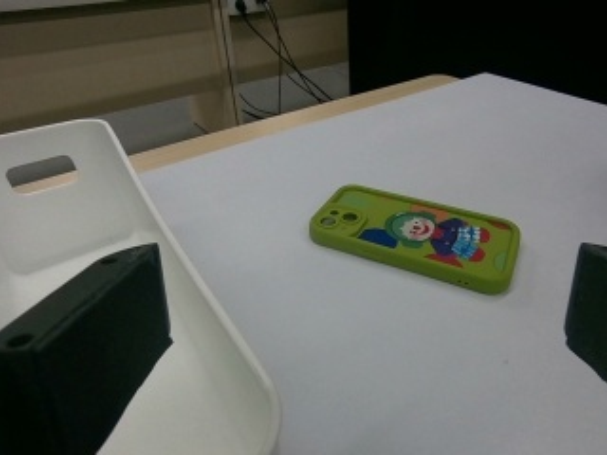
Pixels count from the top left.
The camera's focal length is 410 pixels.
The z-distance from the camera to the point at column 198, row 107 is 2.140 m.
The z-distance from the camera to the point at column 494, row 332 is 0.235 m.
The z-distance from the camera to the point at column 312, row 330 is 0.243 m.
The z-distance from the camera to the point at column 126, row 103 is 1.664 m.
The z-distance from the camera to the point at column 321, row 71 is 2.140 m.
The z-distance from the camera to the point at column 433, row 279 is 0.275 m.
